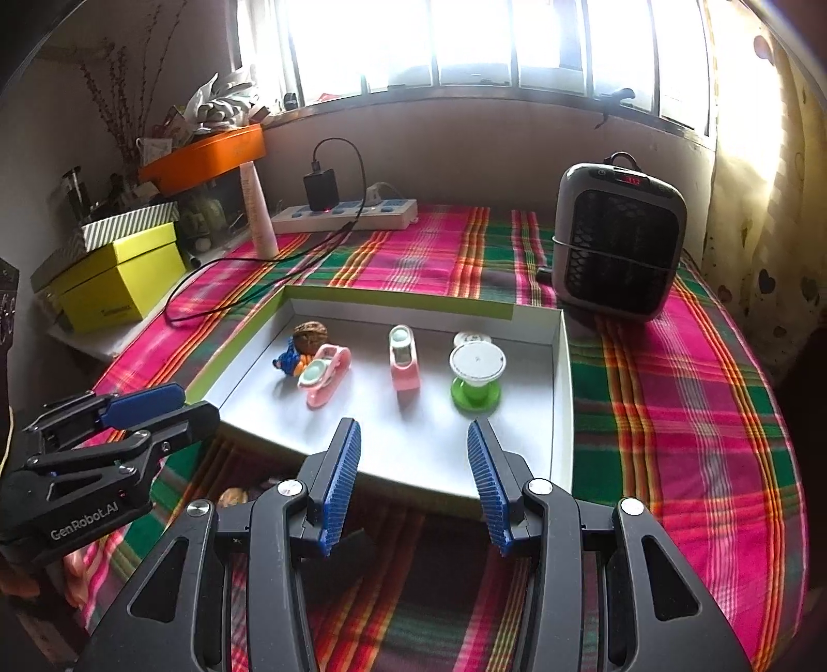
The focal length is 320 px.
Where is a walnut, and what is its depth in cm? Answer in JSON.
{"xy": [311, 334], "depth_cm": 23.9}
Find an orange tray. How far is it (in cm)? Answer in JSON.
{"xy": [194, 164], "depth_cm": 39.3}
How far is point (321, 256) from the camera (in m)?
0.40
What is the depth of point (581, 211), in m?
0.21
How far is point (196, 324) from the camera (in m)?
0.31
